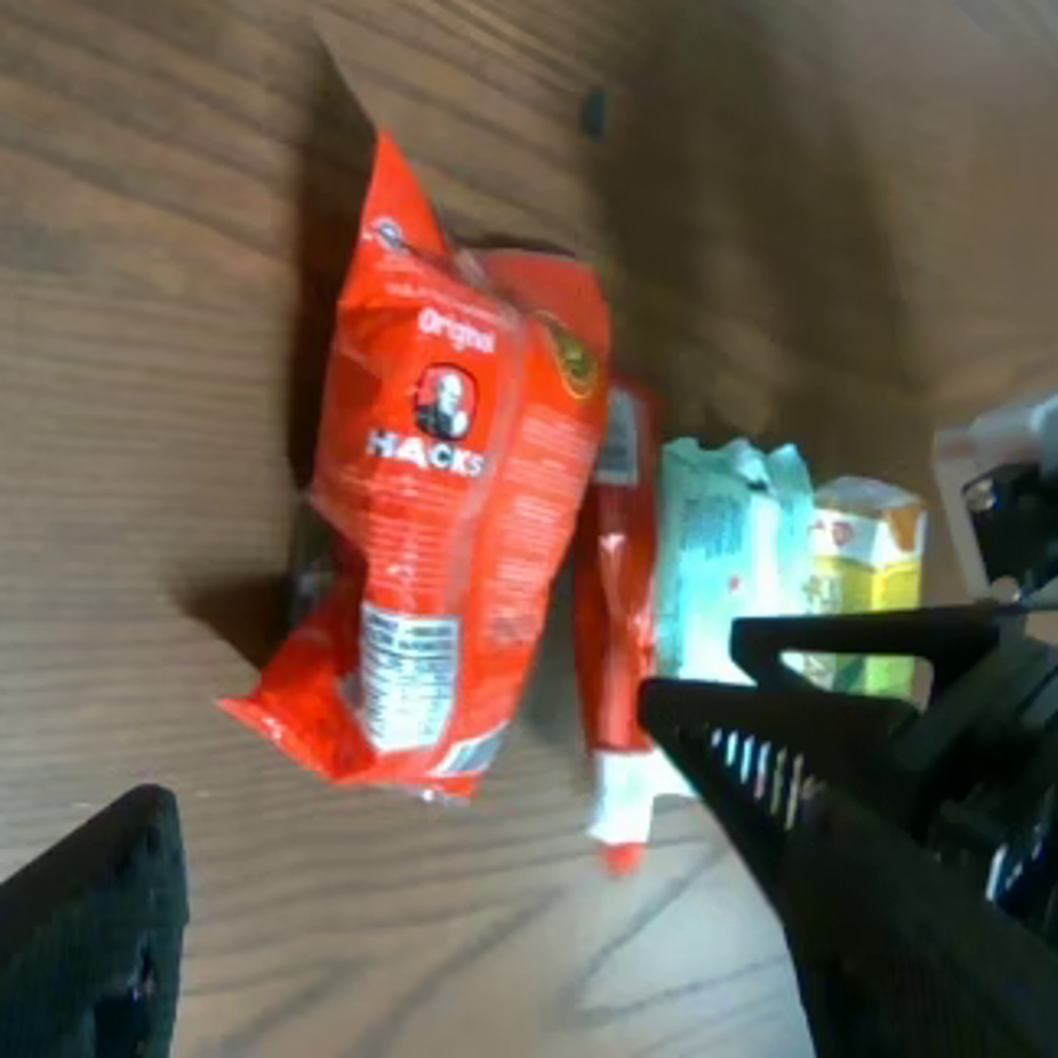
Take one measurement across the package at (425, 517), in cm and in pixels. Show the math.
True size ≈ 14.1 cm
Edges: (352, 782), (499, 254)
Apparent size = √((499 - 352)² + (782 - 254)²) = 548 px
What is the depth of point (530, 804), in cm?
34.5
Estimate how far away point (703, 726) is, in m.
0.272
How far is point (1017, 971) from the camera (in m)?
0.062
